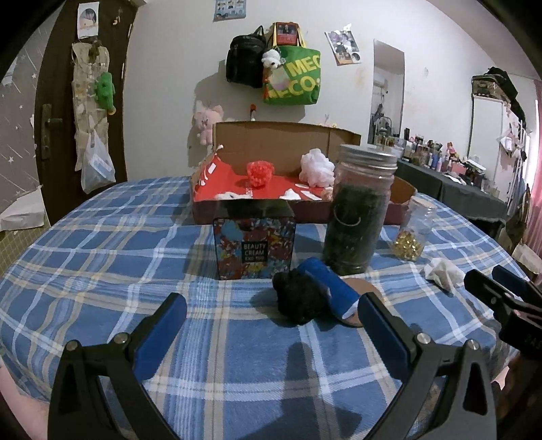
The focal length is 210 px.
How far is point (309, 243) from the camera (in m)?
0.25
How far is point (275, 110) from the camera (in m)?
1.14
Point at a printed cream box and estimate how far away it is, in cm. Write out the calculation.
Location: (253, 249)
Opposite edges: (215, 240), (294, 237)
Apparent size = √((294 - 215)² + (240 - 237)²) = 79 px
Real size ≈ 6.7 cm
Depth = focal length × real size / apparent size = 210 × 6.7 / 79 = 17.8 cm
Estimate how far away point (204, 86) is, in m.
1.02
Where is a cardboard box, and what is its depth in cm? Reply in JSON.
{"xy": [271, 142], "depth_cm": 46.9}
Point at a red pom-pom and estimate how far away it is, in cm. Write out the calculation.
Location: (258, 173)
Opposite edges: (247, 176), (274, 172)
Apparent size = √((274 - 247)² + (176 - 172)²) = 27 px
Real size ≈ 5.5 cm
Depth = focal length × real size / apparent size = 210 × 5.5 / 27 = 42.8 cm
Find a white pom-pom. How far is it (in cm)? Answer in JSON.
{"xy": [317, 168], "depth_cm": 43.1}
